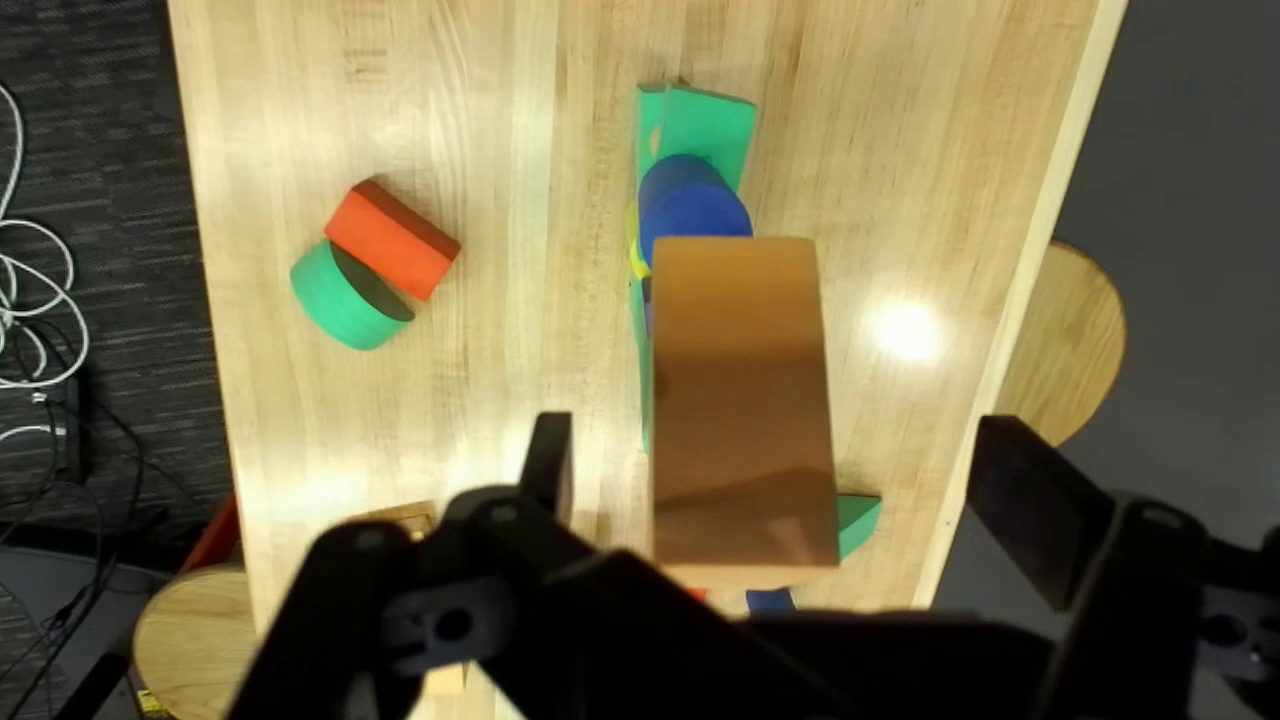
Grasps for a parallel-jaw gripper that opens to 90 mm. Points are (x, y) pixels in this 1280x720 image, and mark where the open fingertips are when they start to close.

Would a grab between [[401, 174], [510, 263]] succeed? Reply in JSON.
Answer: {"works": false, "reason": "slips"}

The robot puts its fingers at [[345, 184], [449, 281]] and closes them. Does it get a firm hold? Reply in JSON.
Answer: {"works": true}

